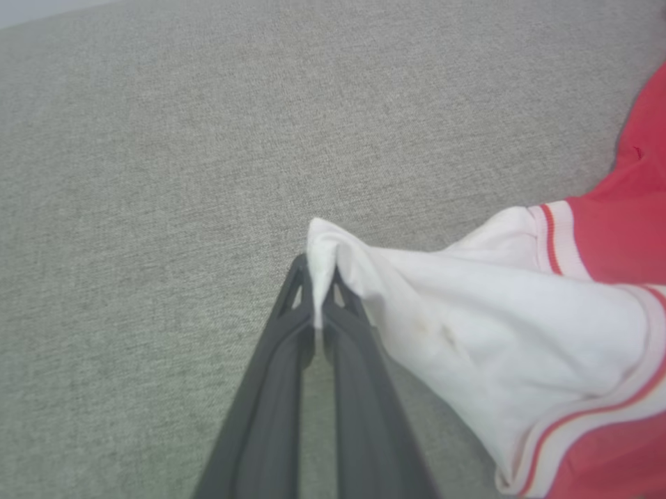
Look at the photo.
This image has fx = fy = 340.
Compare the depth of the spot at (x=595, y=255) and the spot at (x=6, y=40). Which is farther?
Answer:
the spot at (x=6, y=40)
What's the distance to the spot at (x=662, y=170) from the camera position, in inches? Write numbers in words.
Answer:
six inches
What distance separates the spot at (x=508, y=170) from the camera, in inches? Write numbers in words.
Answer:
seven inches
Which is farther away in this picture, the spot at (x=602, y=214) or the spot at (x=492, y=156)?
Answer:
the spot at (x=492, y=156)
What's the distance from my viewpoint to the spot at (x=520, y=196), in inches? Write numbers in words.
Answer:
six inches
